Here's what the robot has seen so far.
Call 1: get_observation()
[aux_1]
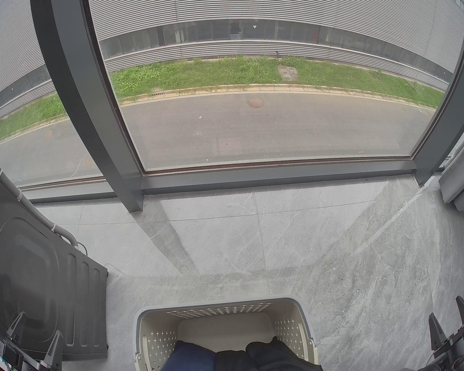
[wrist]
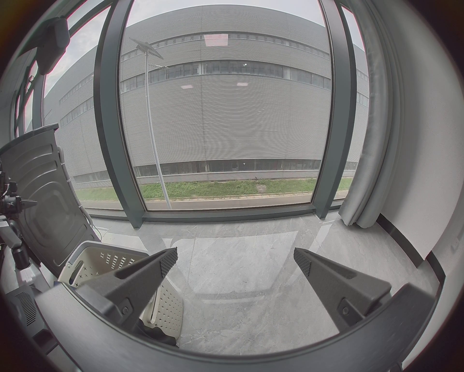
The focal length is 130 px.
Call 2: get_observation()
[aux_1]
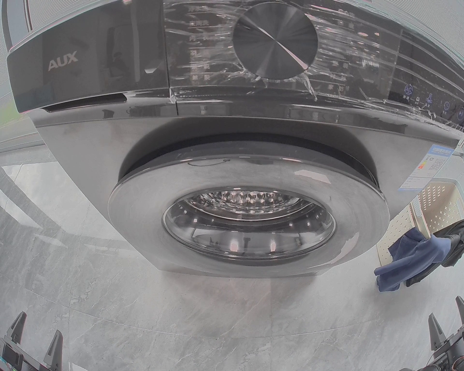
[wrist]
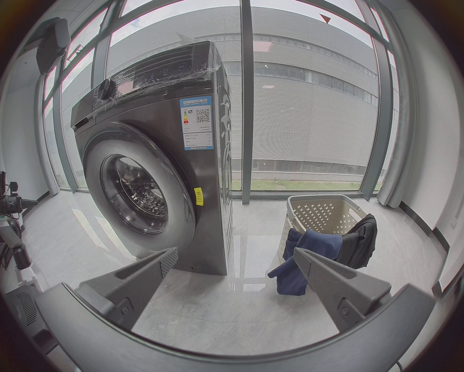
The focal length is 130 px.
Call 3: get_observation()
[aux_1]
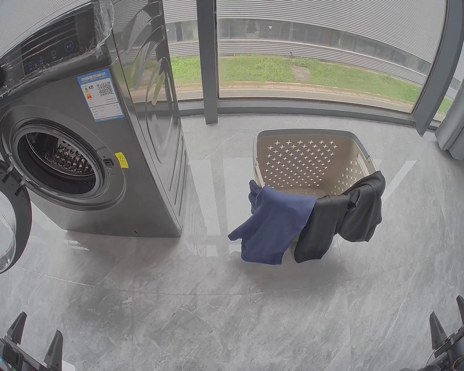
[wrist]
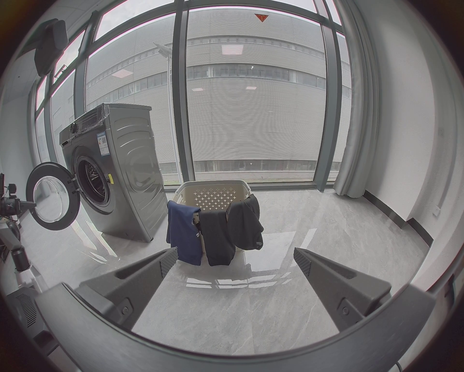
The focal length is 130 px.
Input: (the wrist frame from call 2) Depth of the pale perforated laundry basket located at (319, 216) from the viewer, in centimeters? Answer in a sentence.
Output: It's 59.3 centimetres away.
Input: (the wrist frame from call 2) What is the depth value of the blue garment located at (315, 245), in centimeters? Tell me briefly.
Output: Around 32.2 centimetres.
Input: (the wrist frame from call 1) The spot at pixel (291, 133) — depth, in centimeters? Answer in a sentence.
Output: I'd say 73.3 centimetres.
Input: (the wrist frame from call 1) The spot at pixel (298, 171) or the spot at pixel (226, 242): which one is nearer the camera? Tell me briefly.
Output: The spot at pixel (226, 242).
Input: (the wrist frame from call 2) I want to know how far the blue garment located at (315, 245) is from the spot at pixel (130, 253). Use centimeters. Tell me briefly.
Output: About 97.9 centimetres.
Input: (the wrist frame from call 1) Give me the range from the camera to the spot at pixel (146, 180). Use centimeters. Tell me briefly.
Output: Maybe 80.9 centimetres.
